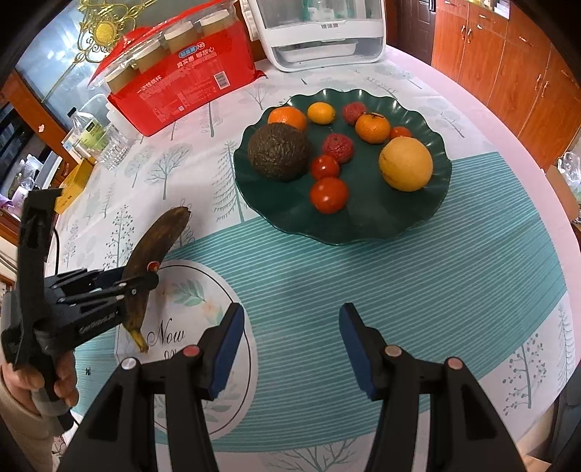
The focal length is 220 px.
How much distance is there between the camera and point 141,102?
0.280 m

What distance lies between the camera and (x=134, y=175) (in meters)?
0.322

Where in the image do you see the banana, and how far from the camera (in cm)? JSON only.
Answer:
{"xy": [157, 247], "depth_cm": 19.1}

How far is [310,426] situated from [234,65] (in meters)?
0.543

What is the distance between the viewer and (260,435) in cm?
14.4

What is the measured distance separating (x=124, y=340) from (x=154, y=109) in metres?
0.412

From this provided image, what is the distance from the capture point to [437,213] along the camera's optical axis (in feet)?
0.615

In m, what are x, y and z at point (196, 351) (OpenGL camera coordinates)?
(-0.037, -0.040, -0.075)

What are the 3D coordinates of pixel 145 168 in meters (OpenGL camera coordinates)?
(-0.266, 0.147, -0.320)

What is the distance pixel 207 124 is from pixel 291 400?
1.343ft

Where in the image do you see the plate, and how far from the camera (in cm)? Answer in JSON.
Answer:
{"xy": [363, 224], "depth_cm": 18.5}

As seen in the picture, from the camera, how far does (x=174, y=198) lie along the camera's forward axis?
0.266 meters

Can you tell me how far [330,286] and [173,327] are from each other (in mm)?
165

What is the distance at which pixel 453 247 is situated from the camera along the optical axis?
0.563ft

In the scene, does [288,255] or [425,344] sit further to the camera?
[288,255]

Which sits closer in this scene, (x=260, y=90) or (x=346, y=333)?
(x=346, y=333)

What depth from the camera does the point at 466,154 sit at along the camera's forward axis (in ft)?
0.670

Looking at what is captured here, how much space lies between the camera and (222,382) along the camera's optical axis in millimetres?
73

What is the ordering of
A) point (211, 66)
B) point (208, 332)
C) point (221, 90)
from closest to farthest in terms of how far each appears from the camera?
point (208, 332)
point (211, 66)
point (221, 90)
